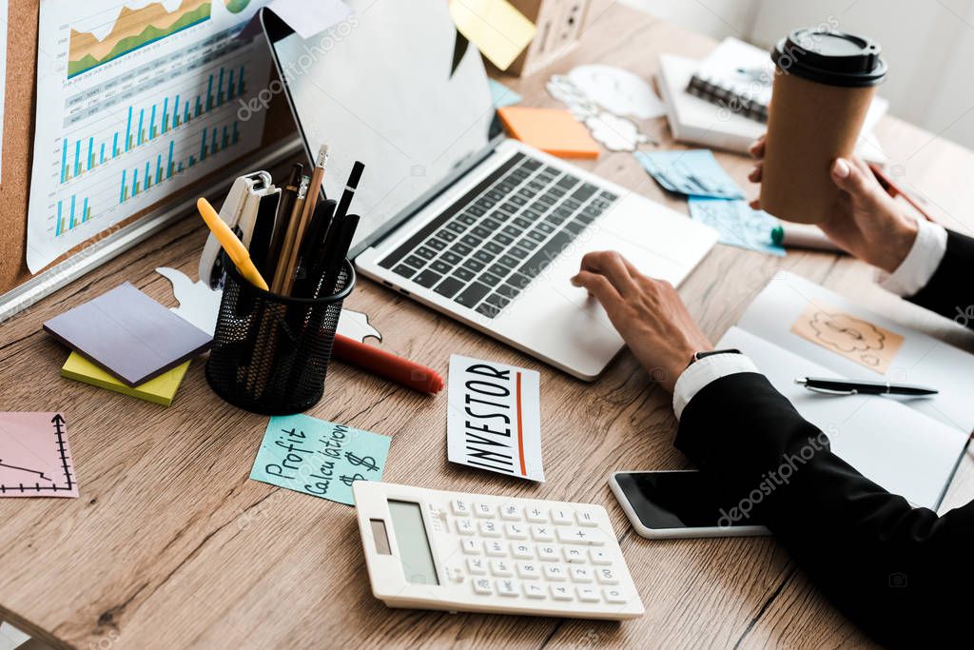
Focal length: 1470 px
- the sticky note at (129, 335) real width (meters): 0.064
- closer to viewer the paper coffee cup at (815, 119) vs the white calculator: white calculator
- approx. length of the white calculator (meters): 0.168
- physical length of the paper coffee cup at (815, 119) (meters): 0.149
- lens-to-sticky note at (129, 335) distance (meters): 0.995
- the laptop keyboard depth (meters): 1.184
